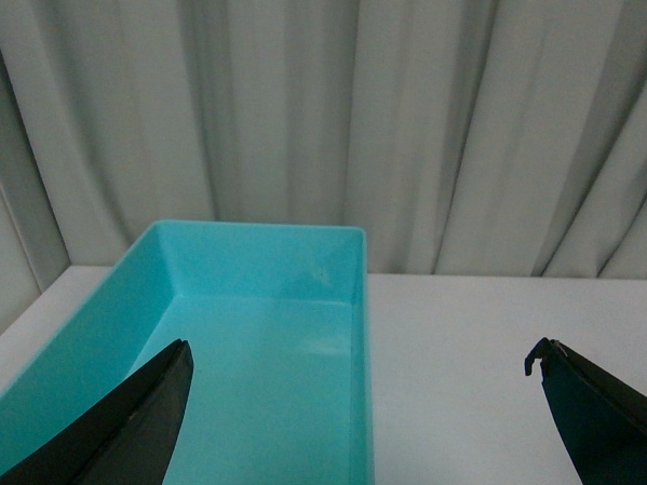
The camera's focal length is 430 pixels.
- foreground pick, the spot at pixel column 482, row 335 vs the spot at pixel column 291, row 480: The spot at pixel column 291, row 480
- the spot at pixel column 332, row 257 depth from viewpoint: 49.0 cm
- real distance the spot at pixel column 22, row 35 to the spot at pixel column 332, row 257: 38.3 cm
- distance the spot at pixel column 592, row 157 to the spot at pixel column 436, row 105: 19.9 cm
- distance camera to the spot at pixel column 321, row 175: 51.2 cm
- the spot at pixel column 436, row 105 z distance from camera: 45.6 cm
